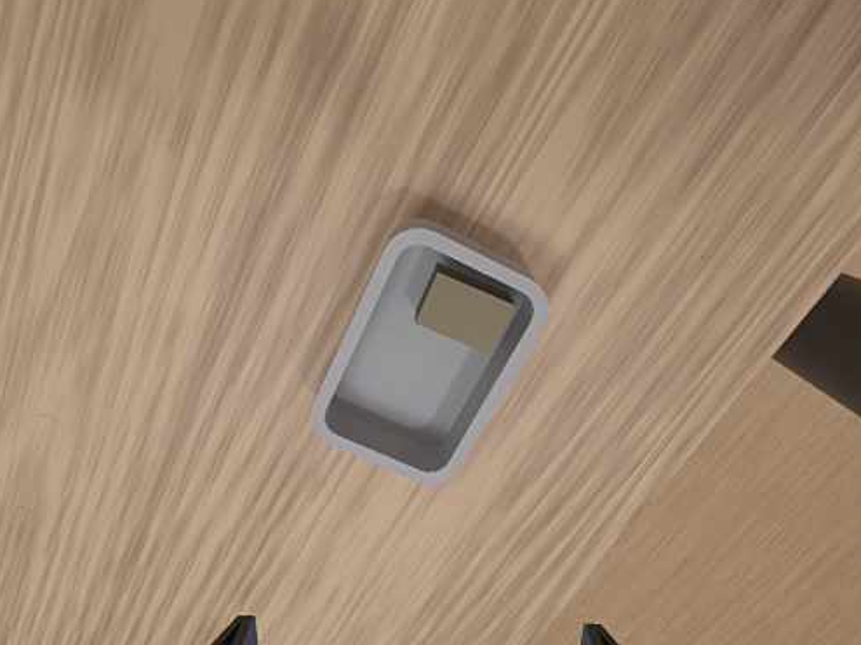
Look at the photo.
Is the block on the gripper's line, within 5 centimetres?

yes

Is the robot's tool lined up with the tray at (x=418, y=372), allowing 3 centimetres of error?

yes

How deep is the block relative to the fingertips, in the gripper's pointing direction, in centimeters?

18.5 centimetres

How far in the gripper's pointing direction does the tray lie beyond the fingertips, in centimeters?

20.8 centimetres

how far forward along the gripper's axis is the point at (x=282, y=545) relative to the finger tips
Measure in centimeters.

21.3 centimetres

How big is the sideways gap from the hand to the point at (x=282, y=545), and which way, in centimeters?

8.7 centimetres to the left

